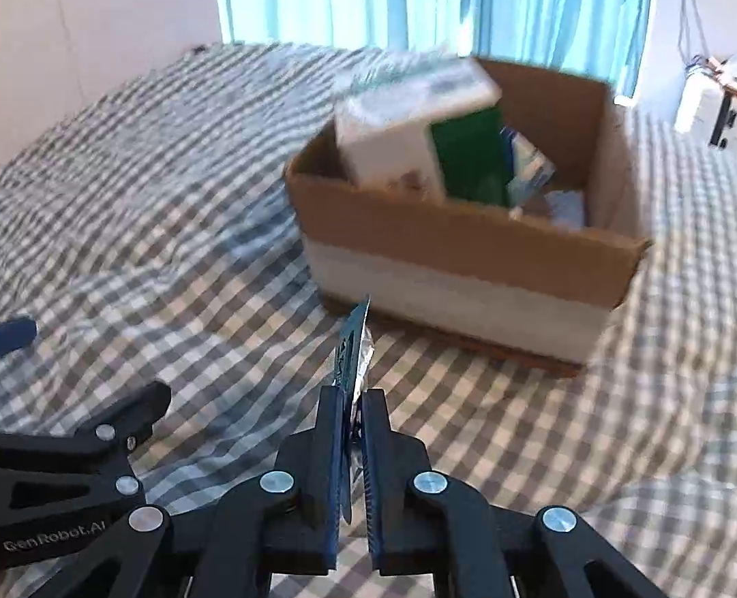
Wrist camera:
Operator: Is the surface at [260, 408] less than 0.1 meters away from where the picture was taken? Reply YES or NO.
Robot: NO
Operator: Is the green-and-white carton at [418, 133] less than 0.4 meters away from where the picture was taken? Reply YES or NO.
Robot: YES
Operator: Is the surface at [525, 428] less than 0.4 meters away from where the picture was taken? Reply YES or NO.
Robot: YES
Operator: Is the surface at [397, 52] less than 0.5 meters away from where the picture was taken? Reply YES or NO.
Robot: NO
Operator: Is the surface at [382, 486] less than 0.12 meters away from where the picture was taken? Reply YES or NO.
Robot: YES
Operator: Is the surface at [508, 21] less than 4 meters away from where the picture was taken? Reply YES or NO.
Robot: YES
